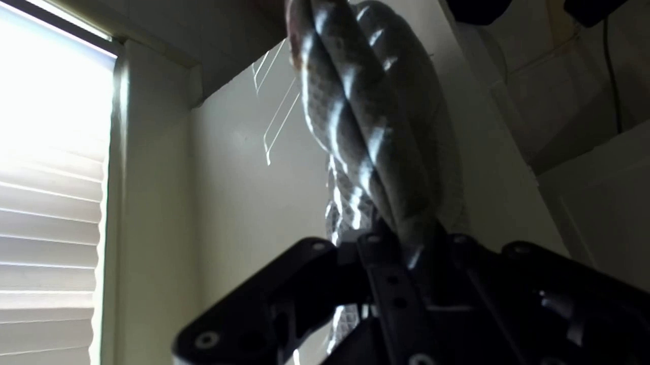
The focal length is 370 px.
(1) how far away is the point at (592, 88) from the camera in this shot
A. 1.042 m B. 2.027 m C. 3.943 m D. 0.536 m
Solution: A. 1.042 m
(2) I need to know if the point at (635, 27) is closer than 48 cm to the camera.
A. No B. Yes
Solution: A. No
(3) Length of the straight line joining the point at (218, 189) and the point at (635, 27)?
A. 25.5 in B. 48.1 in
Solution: B. 48.1 in
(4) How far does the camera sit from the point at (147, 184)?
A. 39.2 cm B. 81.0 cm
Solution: A. 39.2 cm
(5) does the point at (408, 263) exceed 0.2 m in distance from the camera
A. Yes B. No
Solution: B. No
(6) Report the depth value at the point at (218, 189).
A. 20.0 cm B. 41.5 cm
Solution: B. 41.5 cm
